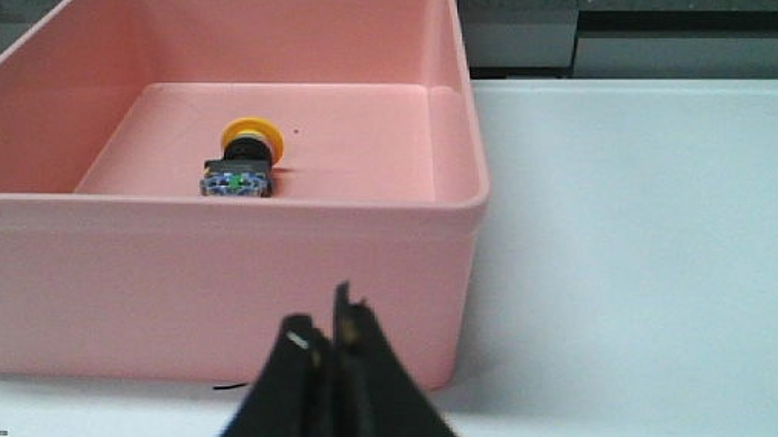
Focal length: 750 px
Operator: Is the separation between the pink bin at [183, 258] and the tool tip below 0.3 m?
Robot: Yes.
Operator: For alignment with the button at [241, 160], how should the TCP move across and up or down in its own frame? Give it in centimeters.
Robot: Left: 4.8 cm / down: 8.0 cm.
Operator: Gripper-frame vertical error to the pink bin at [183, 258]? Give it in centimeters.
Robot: Down: 6.7 cm.
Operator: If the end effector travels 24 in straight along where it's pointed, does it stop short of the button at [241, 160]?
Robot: No.
